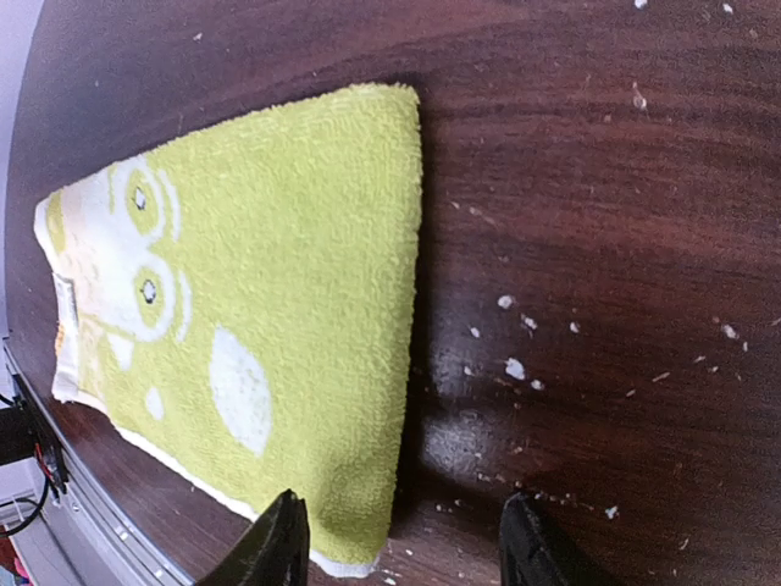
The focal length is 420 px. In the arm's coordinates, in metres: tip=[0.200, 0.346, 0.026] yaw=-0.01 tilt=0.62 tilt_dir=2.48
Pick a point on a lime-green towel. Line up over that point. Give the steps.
Lime-green towel: pixel (234, 263)
Going straight down, the gripper lands at: (426, 489)
Gap right in the image ≈ -0.051 m
Gap up in the image ≈ 0.061 m
Image right, in the arm's axes = (cos(yaw), sin(yaw)) = (cos(-0.01), sin(-0.01)) = (1.000, -0.010)
Image up, in the arm's axes = (-sin(yaw), cos(yaw)) = (0.010, 1.000)
Move = gap right · image right + gap up · image up = -0.051 · (1.000, -0.010) + 0.061 · (0.010, 1.000) = (-0.050, 0.062) m
New position = tip + move = (0.200, 0.346) + (-0.050, 0.062) = (0.150, 0.408) m
Distance to move = √((-0.050)² + 0.062²) = 0.080 m
Already lined up (within 0.02 m)? 0.080 ≥ 0.02, so no
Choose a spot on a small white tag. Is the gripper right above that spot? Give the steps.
Small white tag: pixel (64, 286)
Going straight down, the gripper lands at: (426, 489)
Gap right in the image ≈ -0.218 m
Gap up in the image ≈ 0.056 m
Image right, in the arm's axes = (cos(yaw), sin(yaw)) = (cos(-0.01), sin(-0.01)) = (1.000, -0.010)
Image up, in the arm's axes = (-sin(yaw), cos(yaw)) = (0.010, 1.000)
Move = gap right · image right + gap up · image up = -0.218 · (1.000, -0.010) + 0.056 · (0.010, 1.000) = (-0.217, 0.058) m
New position = tip + move = (0.200, 0.346) + (-0.217, 0.058) = (-0.017, 0.404) m
Distance to move = √((-0.217)² + 0.058²) = 0.225 m
Lined up (within 0.02 m)? 0.225 ≥ 0.02, so no
